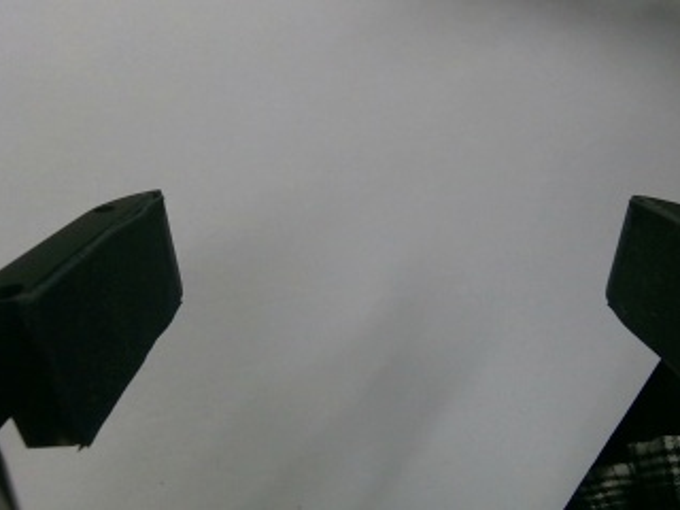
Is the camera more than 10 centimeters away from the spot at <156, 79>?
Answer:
Yes
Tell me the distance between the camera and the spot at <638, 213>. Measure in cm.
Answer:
8.1
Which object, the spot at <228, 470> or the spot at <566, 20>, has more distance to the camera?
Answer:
spot at <566, 20>
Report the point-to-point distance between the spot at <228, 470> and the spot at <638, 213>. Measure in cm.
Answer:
14.5
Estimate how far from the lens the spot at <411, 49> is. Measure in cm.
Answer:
30.0
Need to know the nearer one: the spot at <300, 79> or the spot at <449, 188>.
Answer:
spot at <449, 188>
